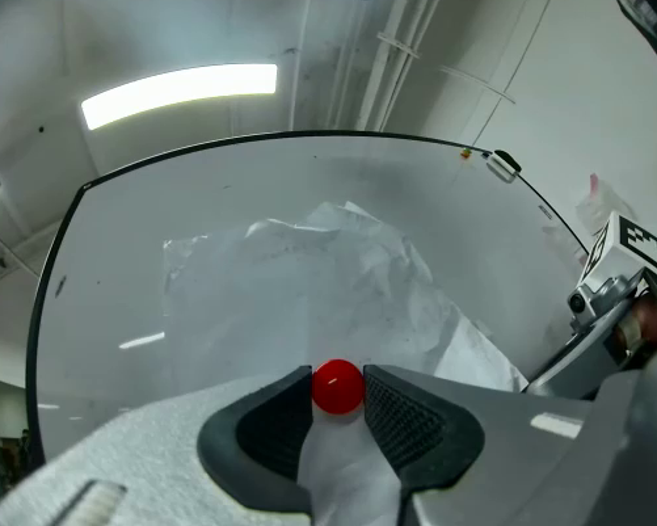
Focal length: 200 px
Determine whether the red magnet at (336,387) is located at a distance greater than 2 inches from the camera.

yes

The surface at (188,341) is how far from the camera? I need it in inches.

about 4.7 inches

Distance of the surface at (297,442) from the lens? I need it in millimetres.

about 74 millimetres

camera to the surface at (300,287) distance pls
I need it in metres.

about 0.154 metres

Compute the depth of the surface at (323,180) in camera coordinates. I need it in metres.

about 0.252 metres

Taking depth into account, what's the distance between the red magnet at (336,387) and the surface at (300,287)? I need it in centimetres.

about 8.0 centimetres

